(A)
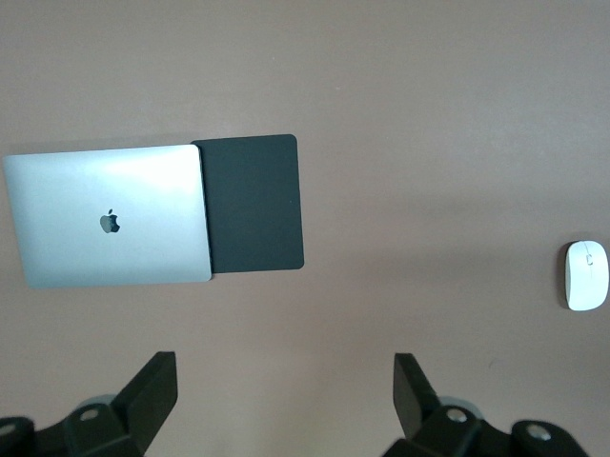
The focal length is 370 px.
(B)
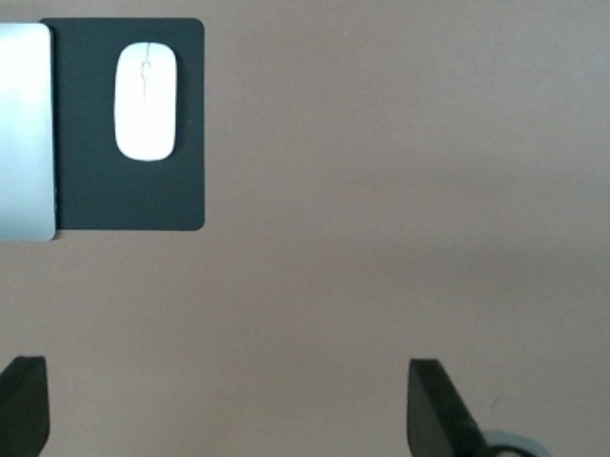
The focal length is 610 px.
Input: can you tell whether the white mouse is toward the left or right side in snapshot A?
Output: right
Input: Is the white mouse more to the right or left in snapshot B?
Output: left
